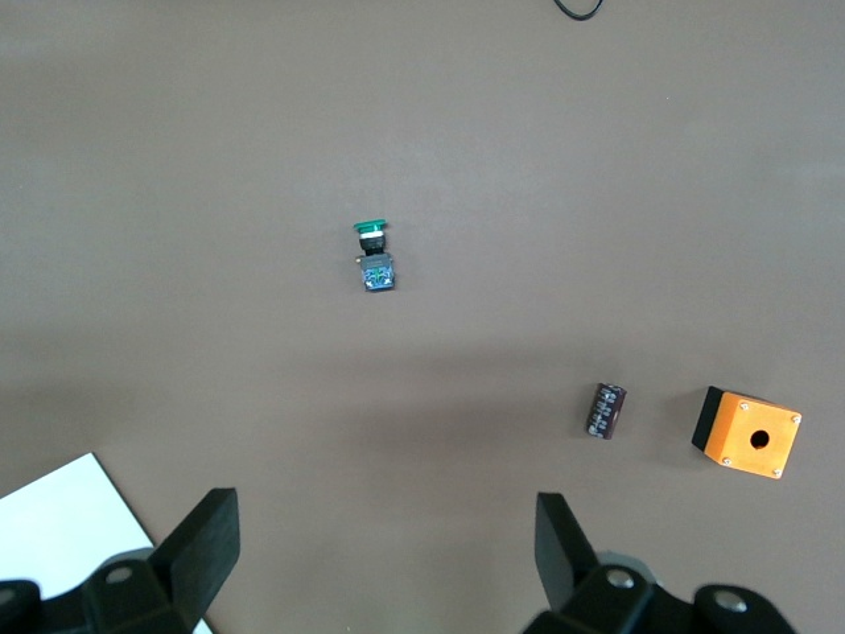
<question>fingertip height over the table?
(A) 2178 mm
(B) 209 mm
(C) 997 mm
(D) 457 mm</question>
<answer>D</answer>
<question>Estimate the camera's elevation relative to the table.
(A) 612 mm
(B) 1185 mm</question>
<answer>A</answer>
